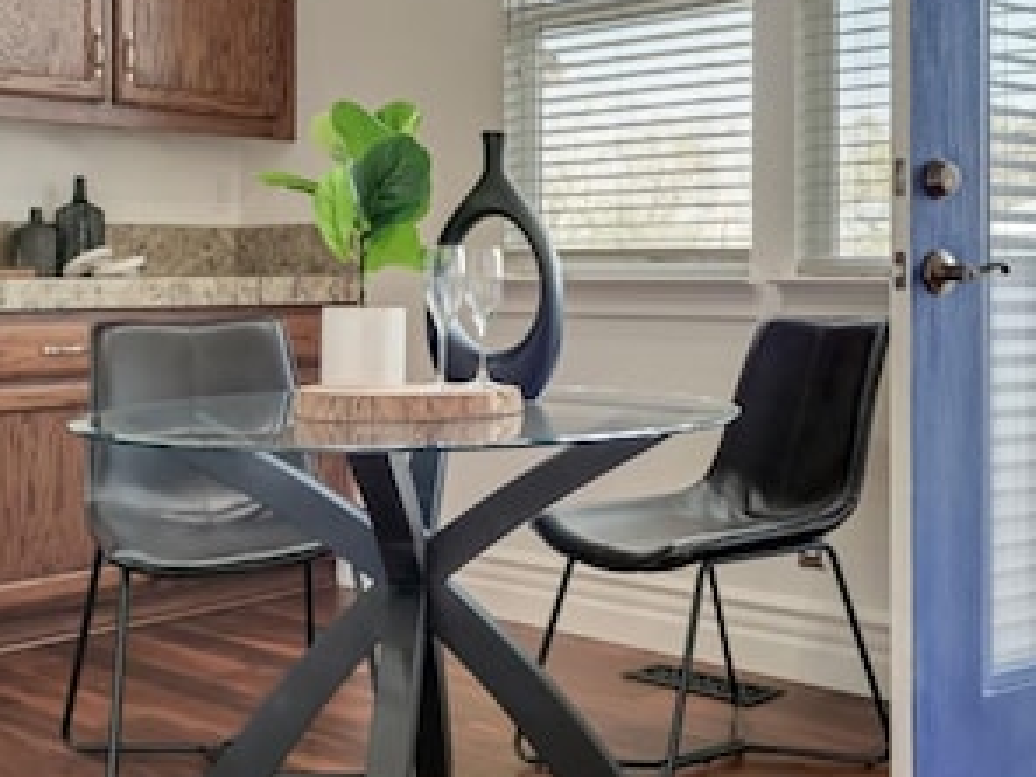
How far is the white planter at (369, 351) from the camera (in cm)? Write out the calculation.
Edges: (320, 346), (409, 346)
Physical size ≈ 15.0 cm
Apparent size = 409 - 320 = 89 px
Focal length ≈ 1620 px
Depth = focal length × physical size / apparent size = 1620 × 15.0 / 89 = 273.0 cm
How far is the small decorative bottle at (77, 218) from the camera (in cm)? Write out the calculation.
Edges: (79, 175), (60, 273)
Physical size ≈ 29.2 cm
Apparent size = √((79 - 60)² + (273 - 175)²) = 100 px
Depth = focal length × physical size / apparent size = 1620 × 29.2 / 100 = 473.0 cm
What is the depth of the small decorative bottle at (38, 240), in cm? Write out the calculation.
Edges: (37, 205), (36, 274)
Physical size ≈ 19.6 cm
Apparent size = √((37 - 36)² + (274 - 205)²) = 69 px
Depth = focal length × physical size / apparent size = 1620 × 19.6 / 69 = 460.2 cm
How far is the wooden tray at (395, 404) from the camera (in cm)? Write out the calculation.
Edges: (293, 405), (523, 401)
Physical size ≈ 35.5 cm
Apparent size = √((523 - 293)² + (405 - 401)²) = 230 px
Depth = focal length × physical size / apparent size = 1620 × 35.5 / 230 = 250.0 cm
